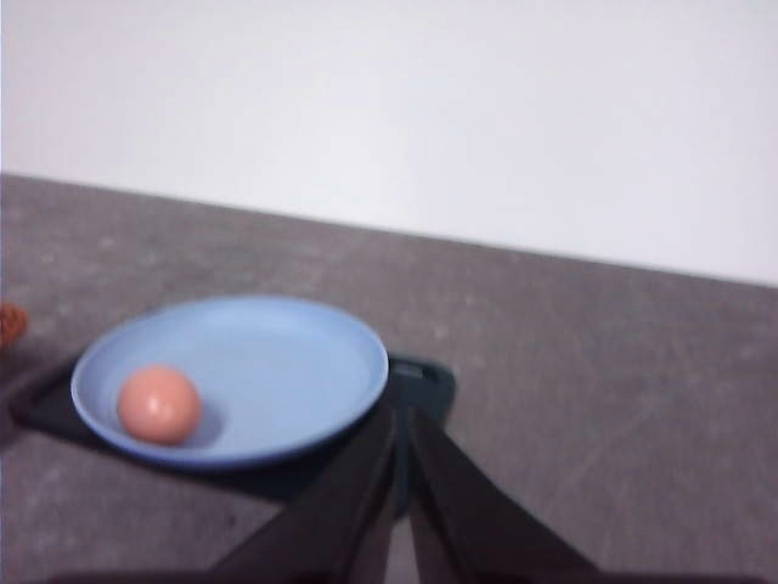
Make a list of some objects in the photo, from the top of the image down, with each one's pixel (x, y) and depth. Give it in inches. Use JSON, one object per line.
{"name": "orange-brown object", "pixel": [13, 321], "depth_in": 13.4}
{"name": "blue plate", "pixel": [275, 377], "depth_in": 15.6}
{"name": "orange-brown object", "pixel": [157, 404], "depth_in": 12.1}
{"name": "black tray", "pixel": [45, 405], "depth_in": 14.0}

